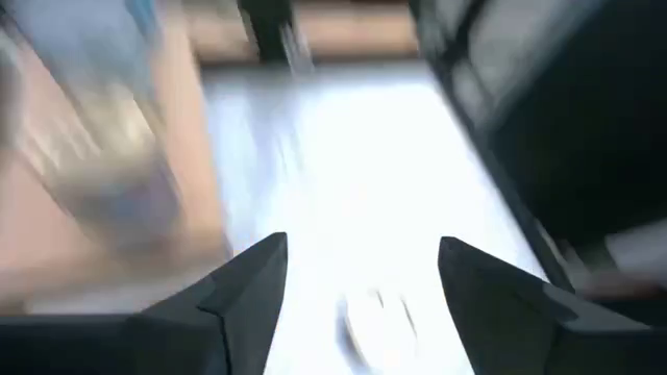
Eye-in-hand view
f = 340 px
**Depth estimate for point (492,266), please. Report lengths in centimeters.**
About 8.2 centimeters.

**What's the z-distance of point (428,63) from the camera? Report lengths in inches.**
About 30.9 inches.

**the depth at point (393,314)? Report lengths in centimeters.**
About 43.5 centimeters.

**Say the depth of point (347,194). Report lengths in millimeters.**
About 572 millimeters.

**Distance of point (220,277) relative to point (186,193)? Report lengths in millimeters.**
About 313 millimeters.

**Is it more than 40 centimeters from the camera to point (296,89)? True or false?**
True.

